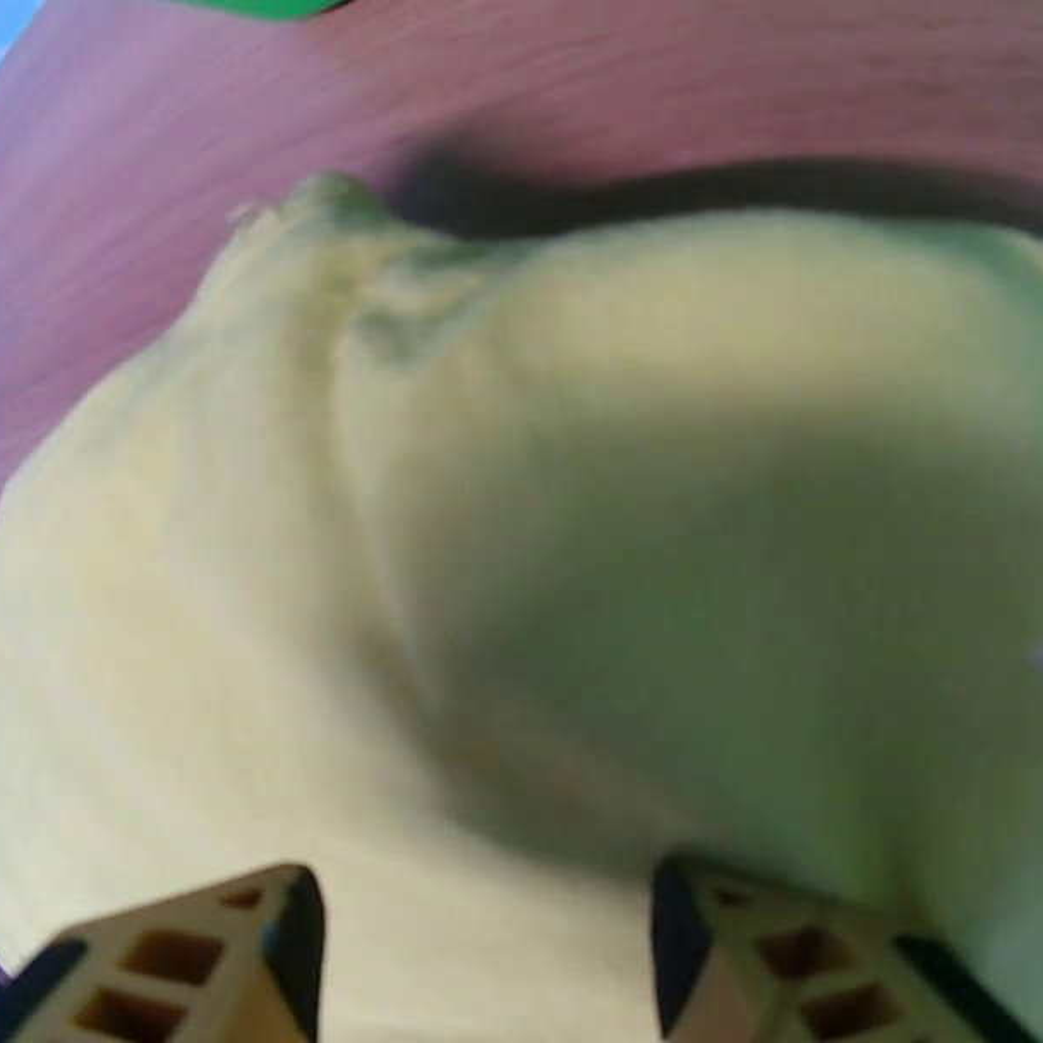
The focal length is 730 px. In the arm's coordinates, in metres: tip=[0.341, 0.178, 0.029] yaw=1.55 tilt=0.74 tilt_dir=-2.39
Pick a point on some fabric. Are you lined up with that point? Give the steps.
Fabric: pixel (558, 566)
Going straight down, the gripper lands at: (553, 865)
Error right in the picture ~ 0.002 m
Error up in the picture ~ 0.045 m
Picture right, in the arm's axes = (cos(yaw), sin(yaw)) = (cos(1.55), sin(1.55)) = (0.021, 1.000)
Picture up, in the arm's axes = (-sin(yaw), cos(yaw)) = (-1.000, 0.021)
Move = error right * picture right + error up * picture up = 0.002 * (0.021, 1.000) + 0.045 * (-1.000, 0.021) = (-0.045, 0.003) m
Target = tip + move = (0.341, 0.178) + (-0.045, 0.003) = (0.296, 0.181) m
Distance to move = sqrt((-0.045)**2 + 0.003**2) = 0.045 m
Lined up (within 0.02 m)? 0.045 >= 0.02, so no
